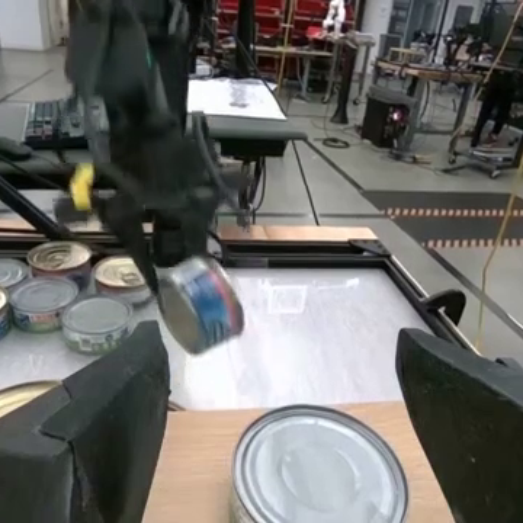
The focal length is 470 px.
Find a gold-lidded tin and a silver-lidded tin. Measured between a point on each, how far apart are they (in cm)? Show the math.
Gold-lidded tin: pixel (58, 259), depth ≈ 68.3 cm
Silver-lidded tin: pixel (317, 471), depth ≈ 21.7 cm
Difference in the image plane ≈ 32.0 cm
Depth difference = 68.3 − 21.7 = 46.6 cm
Straight-line distance = √(difference in the image plane² + depth difference²) = √(32.0² + 46.6²) = 56.5 cm
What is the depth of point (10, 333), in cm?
59.0
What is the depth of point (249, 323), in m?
0.66
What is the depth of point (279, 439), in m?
0.23
